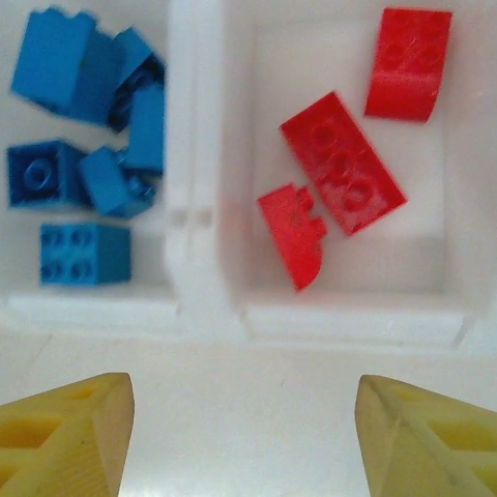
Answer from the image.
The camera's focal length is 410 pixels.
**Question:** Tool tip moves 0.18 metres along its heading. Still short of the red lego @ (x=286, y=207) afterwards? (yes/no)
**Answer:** No

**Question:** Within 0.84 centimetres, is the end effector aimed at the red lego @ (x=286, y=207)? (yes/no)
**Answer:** No

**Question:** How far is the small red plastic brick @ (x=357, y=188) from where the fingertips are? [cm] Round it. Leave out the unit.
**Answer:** 13

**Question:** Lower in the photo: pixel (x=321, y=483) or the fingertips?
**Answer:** Pixel (x=321, y=483)

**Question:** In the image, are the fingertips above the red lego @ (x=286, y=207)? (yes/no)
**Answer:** No

